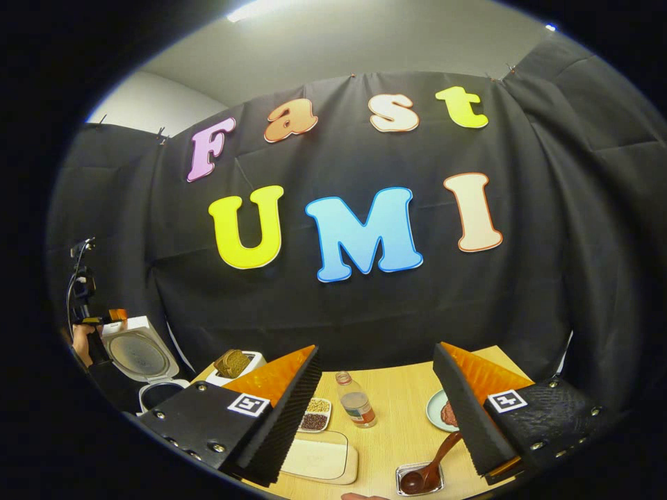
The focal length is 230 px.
- pixel (221,345) observed depth: 0.855 meters
- pixel (330,346) camera distance: 0.761 meters
- 3D dist pixel (221,345) to pixel (352,90): 1.444 meters
- depth of pixel (513,123): 0.602 meters
- pixel (352,90) depth from viewpoint: 0.784 meters
- lens-to-pixel (368,179) distance: 0.748 meters
